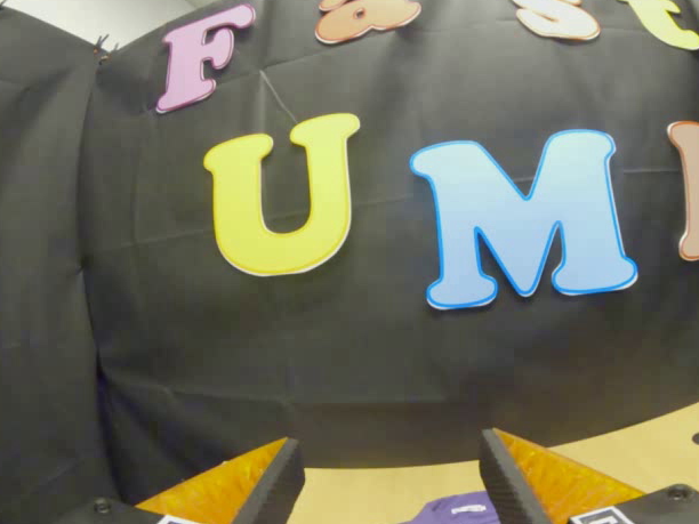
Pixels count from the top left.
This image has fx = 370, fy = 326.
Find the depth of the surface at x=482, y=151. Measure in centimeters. 62.3 centimeters.
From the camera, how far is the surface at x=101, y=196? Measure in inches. Around 33.5 inches.
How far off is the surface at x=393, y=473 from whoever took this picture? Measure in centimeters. Estimated at 61.4 centimeters.
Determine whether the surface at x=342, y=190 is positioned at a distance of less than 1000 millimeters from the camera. yes
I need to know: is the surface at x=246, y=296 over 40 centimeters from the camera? yes
